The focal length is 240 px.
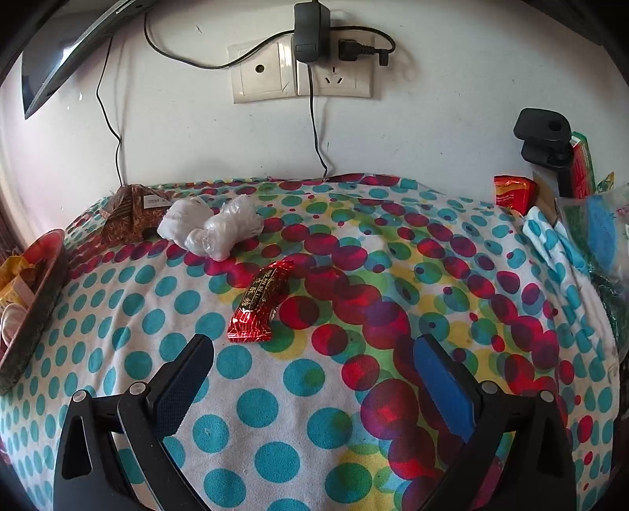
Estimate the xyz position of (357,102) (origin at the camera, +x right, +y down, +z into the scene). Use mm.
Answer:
(51, -192, 232)

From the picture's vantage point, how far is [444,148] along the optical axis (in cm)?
24.9

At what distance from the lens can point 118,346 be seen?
0.139 m

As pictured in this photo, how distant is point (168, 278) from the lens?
0.194 m

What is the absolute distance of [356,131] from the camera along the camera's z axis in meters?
0.260

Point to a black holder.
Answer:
[546,137]

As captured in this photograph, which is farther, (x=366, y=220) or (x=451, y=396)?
(x=366, y=220)

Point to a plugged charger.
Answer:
(309,31)

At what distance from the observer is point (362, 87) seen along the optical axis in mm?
213

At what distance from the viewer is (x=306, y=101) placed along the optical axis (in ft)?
0.788

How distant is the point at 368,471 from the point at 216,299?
0.158 m

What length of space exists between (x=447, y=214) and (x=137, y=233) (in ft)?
1.187

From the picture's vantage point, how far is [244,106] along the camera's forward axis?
0.252 metres

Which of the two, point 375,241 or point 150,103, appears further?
point 150,103

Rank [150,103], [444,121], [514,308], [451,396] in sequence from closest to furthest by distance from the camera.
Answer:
[451,396] < [514,308] < [444,121] < [150,103]

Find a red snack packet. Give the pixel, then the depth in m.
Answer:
(259, 302), 0.150 m

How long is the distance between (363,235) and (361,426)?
0.159 m

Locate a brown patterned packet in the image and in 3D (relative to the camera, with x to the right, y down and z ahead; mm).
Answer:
(130, 212), at (-201, -59, 204)

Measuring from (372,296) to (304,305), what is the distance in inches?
1.92

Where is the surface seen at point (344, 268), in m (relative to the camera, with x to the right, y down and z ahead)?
(0.024, 0.001, 0.194)

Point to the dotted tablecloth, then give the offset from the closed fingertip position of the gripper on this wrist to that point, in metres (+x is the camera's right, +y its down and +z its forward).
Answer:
(274, 412), offset (-0.023, 0.045, -0.013)

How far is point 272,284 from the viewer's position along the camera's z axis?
0.541ft
